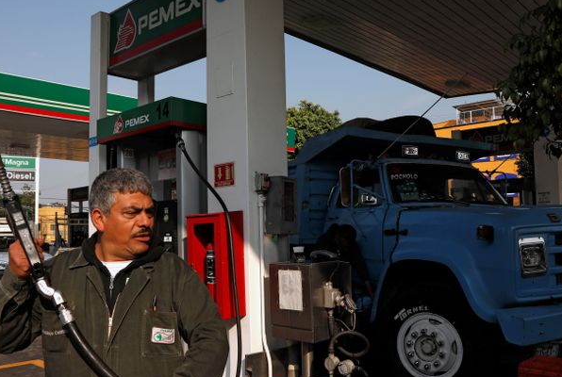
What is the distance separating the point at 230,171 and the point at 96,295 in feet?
10.7

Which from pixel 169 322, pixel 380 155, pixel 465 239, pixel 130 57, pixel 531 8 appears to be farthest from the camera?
pixel 531 8

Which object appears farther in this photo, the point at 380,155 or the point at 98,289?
the point at 380,155

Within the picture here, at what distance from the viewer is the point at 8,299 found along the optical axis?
220cm

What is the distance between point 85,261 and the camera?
2.27 metres

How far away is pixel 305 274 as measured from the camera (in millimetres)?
4742

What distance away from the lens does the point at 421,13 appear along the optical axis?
29.9 feet

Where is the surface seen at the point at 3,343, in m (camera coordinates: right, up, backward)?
(-1.13, -0.63, -2.28)

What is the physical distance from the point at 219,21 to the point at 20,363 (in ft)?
17.4

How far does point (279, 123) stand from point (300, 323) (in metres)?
1.98

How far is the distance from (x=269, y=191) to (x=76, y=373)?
128 inches

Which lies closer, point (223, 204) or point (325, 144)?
point (223, 204)

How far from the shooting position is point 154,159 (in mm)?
7713

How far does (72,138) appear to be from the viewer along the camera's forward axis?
63.0 ft

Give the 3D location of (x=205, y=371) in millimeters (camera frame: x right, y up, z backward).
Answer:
(-282, -681, -2062)

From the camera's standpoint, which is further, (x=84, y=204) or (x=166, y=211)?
(x=84, y=204)

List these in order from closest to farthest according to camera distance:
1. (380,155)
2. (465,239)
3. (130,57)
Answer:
(465,239)
(380,155)
(130,57)

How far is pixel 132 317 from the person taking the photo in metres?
2.15

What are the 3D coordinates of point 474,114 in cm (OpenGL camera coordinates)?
(1834, 700, -5254)

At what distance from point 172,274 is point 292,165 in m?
4.77

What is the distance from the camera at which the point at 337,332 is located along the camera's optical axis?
4.83 metres

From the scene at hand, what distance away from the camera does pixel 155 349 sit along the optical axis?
2.15m

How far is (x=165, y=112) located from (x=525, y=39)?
12.6ft
